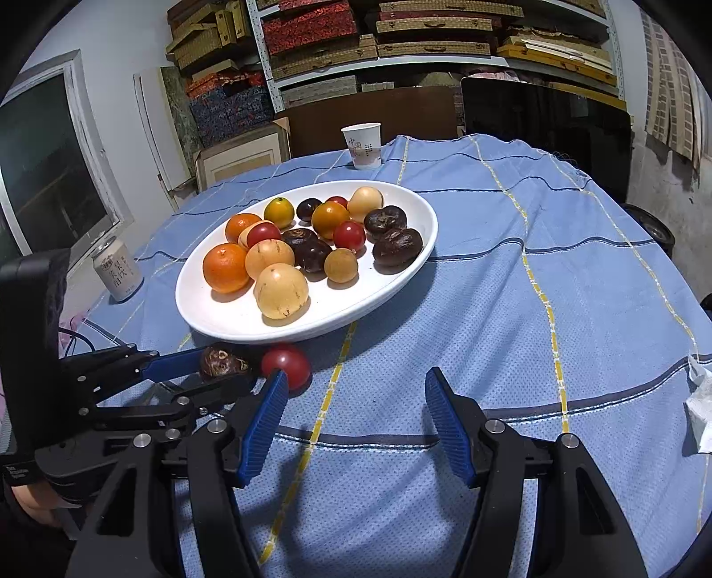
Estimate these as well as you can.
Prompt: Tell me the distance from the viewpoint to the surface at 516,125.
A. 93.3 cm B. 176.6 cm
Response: A

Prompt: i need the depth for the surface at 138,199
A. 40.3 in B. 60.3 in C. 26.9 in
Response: A

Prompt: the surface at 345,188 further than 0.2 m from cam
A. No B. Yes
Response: B

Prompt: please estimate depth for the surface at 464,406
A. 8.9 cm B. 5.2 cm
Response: A

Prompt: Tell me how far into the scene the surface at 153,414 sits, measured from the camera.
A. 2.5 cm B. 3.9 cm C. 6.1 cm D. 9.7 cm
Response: D

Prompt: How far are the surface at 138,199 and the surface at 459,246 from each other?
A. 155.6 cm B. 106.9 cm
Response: A

